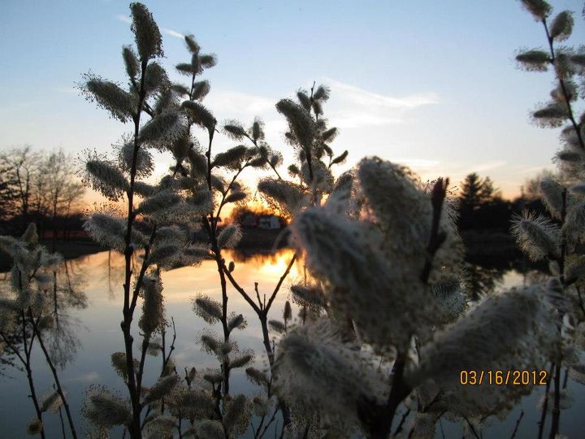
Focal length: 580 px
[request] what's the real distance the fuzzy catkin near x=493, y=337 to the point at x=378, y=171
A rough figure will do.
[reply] 5 cm
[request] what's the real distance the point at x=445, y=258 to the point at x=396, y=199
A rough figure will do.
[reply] 2 cm
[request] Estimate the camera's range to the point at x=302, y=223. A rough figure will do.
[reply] 14 cm
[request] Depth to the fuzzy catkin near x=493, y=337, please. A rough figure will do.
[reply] 15 cm
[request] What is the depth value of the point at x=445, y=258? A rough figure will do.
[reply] 15 cm
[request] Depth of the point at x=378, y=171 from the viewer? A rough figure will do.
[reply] 15 cm
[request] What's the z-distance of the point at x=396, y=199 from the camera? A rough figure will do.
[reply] 15 cm
